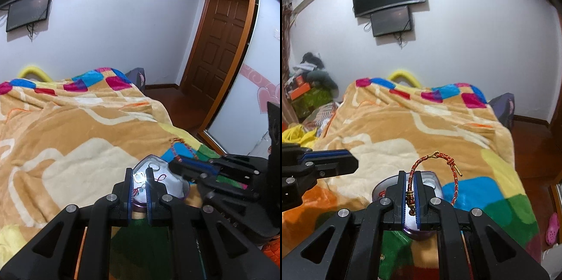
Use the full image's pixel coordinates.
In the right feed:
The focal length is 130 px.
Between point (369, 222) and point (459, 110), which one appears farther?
point (459, 110)

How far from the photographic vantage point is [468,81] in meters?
1.243

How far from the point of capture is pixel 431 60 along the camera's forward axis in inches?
45.70

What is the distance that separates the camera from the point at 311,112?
108.6cm

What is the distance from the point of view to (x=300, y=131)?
0.519 meters

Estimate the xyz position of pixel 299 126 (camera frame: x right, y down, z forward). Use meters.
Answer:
(-0.708, -0.084, 0.523)

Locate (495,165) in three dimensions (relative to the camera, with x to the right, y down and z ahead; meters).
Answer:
(0.150, 0.050, 0.235)

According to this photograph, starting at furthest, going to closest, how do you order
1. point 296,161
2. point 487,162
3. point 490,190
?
point 487,162 > point 490,190 > point 296,161

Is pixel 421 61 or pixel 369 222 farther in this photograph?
pixel 421 61

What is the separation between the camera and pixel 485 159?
0.250 meters

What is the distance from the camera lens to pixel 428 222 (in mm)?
66

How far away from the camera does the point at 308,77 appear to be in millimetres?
1008

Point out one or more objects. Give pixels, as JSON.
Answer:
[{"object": "red braided bracelet", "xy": [454, 170]}]

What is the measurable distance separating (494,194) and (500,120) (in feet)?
3.811

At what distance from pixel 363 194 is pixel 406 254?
0.120 metres

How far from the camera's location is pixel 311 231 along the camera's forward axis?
0.362ft

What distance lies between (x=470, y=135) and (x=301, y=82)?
1.714 meters

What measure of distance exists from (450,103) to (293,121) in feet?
6.380
